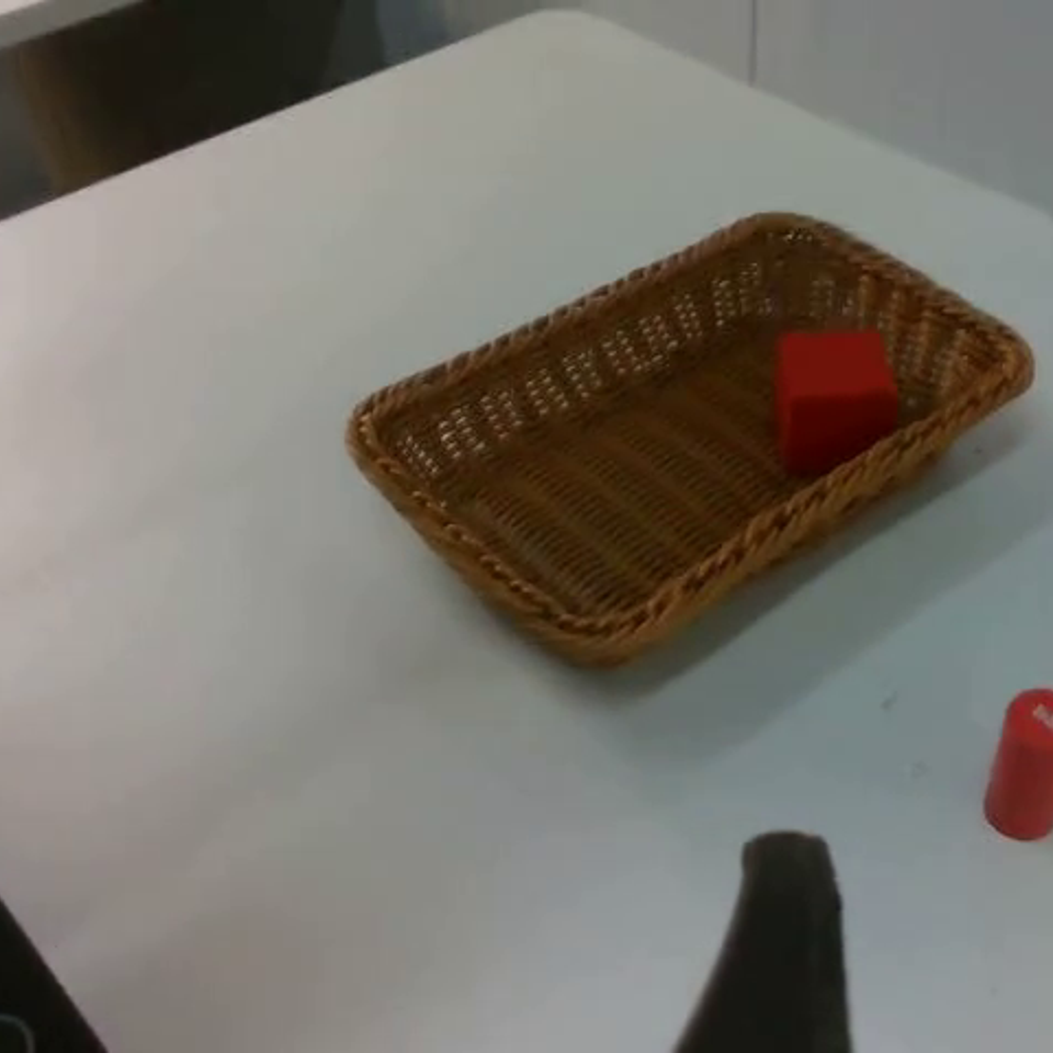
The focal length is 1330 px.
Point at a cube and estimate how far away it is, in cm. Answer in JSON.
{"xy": [834, 395], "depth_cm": 61.2}
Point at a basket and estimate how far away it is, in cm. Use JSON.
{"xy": [560, 632], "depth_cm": 52.3}
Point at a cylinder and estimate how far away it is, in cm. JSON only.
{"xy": [1036, 764], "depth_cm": 48.6}
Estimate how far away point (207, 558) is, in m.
0.640
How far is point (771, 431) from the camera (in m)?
0.678
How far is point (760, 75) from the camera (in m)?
0.971
